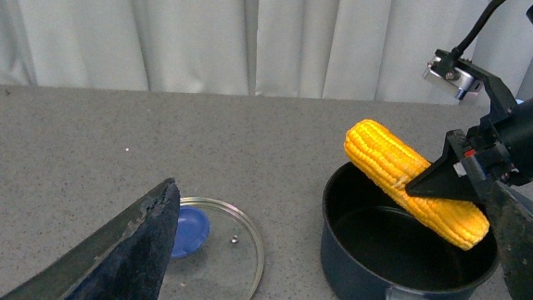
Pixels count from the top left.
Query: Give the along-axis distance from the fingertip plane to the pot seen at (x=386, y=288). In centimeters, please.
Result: 11.6 cm
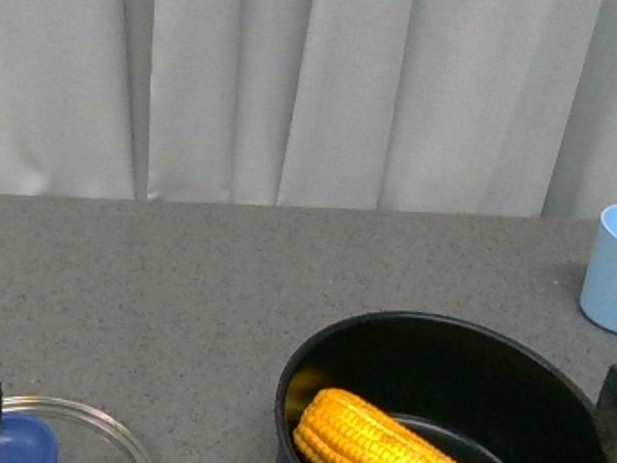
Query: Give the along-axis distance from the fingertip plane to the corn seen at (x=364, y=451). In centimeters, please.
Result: 19.2 cm
